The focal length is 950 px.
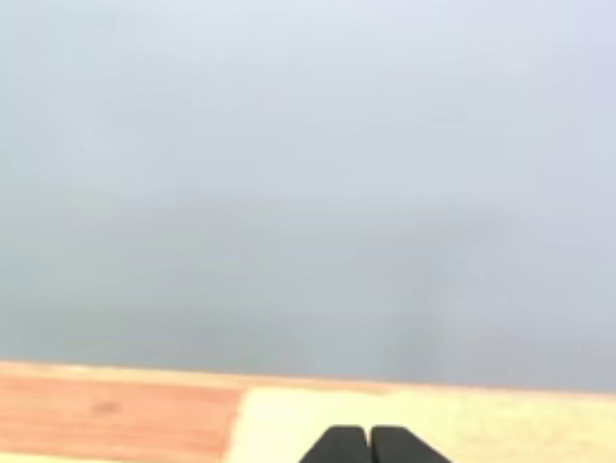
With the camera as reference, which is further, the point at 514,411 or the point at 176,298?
the point at 176,298

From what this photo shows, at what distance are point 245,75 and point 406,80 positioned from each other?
0.557ft

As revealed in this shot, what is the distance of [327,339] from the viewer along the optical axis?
1125 mm

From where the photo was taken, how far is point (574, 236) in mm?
1047

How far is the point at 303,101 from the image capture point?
1023 millimetres

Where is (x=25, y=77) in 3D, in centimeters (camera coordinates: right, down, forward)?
(-31.0, -16.7, 104.1)

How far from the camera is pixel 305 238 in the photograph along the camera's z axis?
1081 millimetres

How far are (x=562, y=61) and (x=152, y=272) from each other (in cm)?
51.2

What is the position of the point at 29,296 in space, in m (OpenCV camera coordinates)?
(-0.338, 0.079, 1.139)

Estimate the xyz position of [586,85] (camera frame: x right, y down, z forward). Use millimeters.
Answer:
(285, -149, 988)

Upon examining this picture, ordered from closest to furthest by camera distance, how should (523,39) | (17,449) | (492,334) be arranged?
1. (17,449)
2. (523,39)
3. (492,334)

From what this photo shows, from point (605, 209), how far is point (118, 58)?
548 millimetres

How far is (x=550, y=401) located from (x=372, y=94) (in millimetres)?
543

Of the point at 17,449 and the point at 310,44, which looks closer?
the point at 17,449

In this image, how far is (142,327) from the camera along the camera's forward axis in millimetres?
1142

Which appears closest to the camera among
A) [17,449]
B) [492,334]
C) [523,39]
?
[17,449]

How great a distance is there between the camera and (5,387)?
54.4 cm

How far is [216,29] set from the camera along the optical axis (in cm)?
100.5

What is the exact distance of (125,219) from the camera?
109.2cm

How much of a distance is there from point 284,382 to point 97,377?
0.366 ft

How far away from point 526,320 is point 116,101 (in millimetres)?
523

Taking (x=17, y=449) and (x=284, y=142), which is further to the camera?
(x=284, y=142)

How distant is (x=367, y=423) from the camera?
51.3cm
